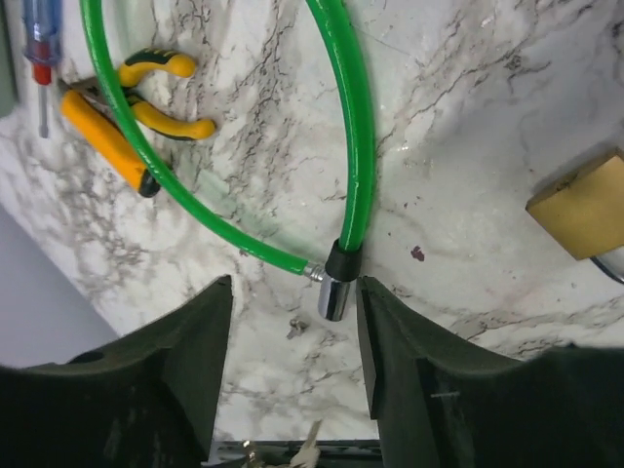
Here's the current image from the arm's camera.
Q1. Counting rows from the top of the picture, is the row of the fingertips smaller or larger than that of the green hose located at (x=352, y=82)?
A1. Larger.

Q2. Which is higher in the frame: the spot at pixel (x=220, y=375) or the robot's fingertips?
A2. The robot's fingertips.

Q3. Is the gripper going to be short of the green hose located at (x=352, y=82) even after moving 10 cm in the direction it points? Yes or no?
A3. No.

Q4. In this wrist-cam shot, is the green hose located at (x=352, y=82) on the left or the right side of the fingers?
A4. right

